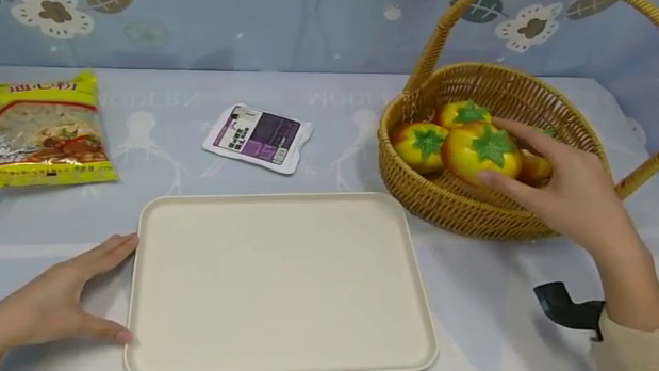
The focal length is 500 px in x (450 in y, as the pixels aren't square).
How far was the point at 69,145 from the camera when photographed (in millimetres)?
546

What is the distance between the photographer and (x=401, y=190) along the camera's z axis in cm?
59.1

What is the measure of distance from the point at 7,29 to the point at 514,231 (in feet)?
2.251

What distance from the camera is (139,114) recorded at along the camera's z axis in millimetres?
646

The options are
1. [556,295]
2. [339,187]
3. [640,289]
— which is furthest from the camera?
[339,187]

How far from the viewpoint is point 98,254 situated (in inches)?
18.97

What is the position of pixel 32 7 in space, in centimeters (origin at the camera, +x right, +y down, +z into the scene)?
(-36.8, -24.5, 57.0)

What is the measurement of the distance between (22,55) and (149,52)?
0.584 ft

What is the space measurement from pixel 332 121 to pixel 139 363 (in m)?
0.400

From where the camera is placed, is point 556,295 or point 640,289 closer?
point 640,289

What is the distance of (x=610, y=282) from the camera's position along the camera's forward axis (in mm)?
441

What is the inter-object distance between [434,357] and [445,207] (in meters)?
0.168

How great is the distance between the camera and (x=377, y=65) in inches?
29.00

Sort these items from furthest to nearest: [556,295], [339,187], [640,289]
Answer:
[339,187] → [556,295] → [640,289]

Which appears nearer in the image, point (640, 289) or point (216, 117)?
point (640, 289)

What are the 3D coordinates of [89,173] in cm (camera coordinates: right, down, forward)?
(-27.6, -1.5, 55.2)

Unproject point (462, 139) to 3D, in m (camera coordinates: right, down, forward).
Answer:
(0.126, -0.051, 0.499)

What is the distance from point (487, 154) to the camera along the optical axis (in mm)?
494

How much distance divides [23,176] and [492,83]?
597mm

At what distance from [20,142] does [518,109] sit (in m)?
0.627

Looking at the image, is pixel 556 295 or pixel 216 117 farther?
pixel 216 117

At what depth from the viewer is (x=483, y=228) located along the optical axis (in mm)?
592

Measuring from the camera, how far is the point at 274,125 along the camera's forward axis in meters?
0.658
